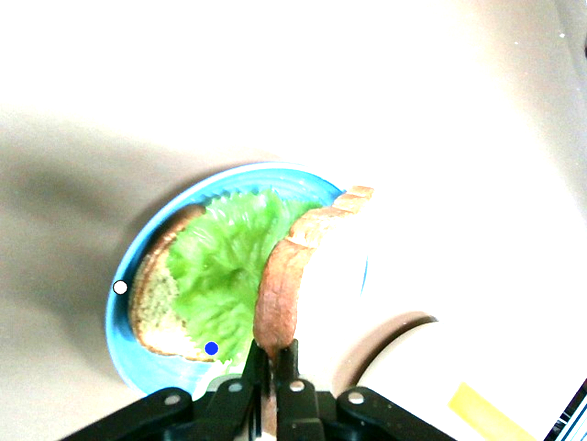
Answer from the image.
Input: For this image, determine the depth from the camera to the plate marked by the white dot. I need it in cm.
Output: 20.9
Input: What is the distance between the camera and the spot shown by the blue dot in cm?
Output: 20.7
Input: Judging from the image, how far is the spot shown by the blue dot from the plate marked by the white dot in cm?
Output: 6.5
